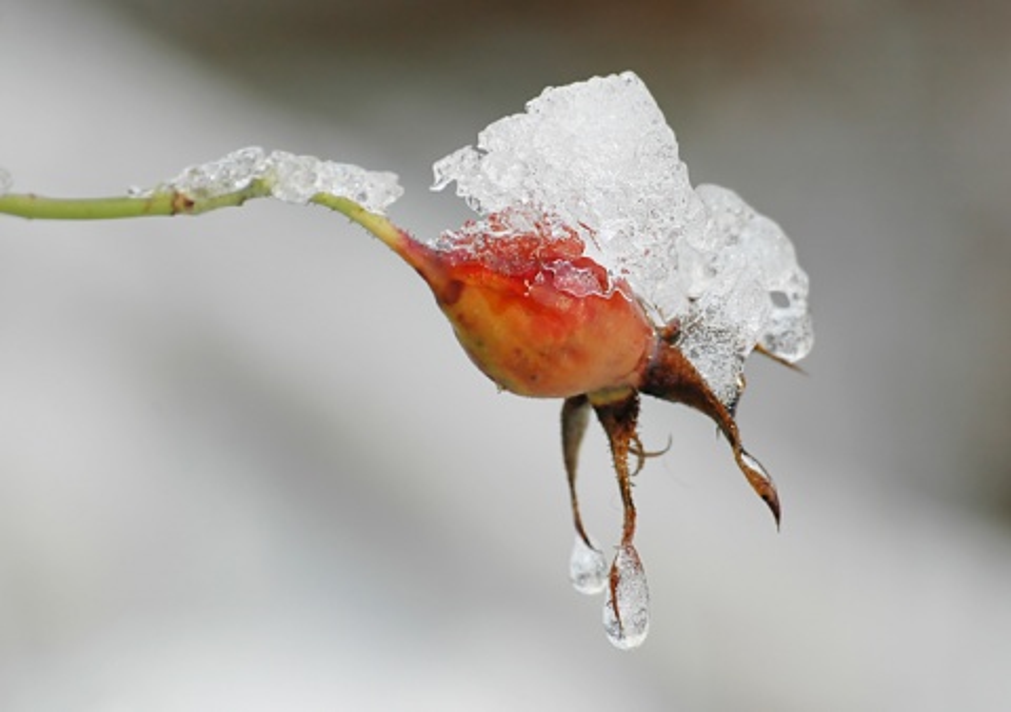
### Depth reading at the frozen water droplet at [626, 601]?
around 138 millimetres

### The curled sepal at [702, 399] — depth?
around 136 millimetres

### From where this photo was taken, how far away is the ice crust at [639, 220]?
around 133 millimetres

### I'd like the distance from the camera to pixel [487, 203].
around 131 millimetres

